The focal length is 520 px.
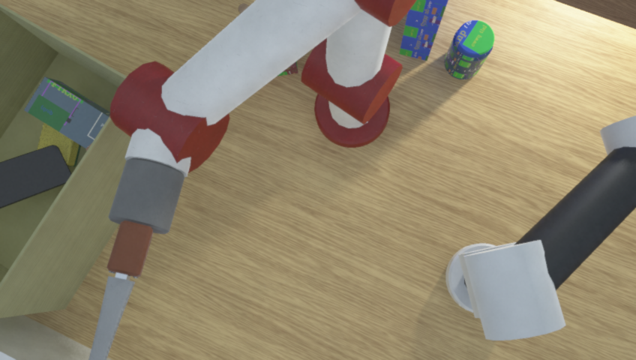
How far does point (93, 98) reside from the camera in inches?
39.32

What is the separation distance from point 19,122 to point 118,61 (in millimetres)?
225

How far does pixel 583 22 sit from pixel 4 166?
42.18 inches

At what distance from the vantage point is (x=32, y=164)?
91.5 centimetres

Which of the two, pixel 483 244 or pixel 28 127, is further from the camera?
pixel 28 127

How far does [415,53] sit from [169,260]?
1.922ft

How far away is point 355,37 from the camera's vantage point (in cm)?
60.5

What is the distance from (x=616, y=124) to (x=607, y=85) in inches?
12.10

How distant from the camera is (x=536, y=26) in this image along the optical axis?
96.5cm

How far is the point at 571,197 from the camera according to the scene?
2.098 feet

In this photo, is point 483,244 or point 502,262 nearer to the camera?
point 502,262

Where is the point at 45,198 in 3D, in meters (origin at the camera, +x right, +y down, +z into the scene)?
(-0.511, 0.034, 0.971)

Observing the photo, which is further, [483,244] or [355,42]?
[483,244]

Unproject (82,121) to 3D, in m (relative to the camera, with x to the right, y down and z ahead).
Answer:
(-0.407, -0.102, 0.896)

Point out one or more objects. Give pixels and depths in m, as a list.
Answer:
- jar (469,49): 0.850 m

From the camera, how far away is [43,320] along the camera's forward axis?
93.6 cm

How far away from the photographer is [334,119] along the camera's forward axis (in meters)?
0.925

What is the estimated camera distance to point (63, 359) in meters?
0.826
